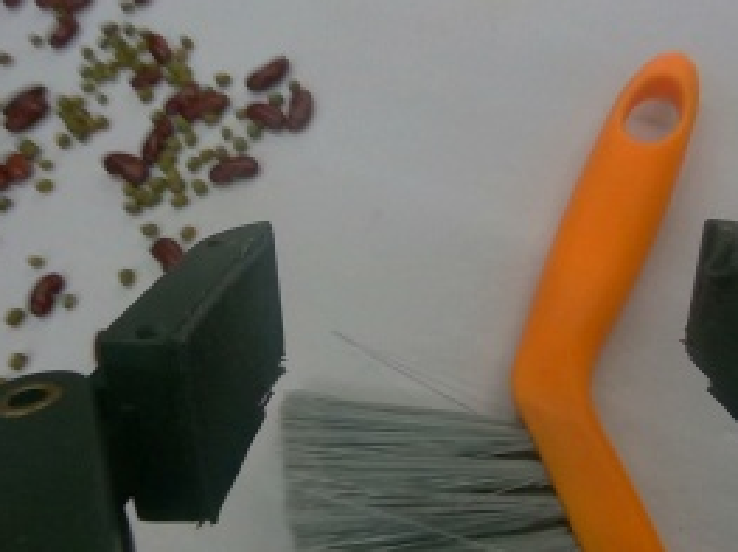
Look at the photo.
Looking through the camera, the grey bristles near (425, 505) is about 15cm away.
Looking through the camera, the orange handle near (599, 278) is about 15cm away.
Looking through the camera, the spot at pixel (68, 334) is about 19cm away.
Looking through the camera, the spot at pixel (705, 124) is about 17cm away.
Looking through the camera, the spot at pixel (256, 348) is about 9cm away.
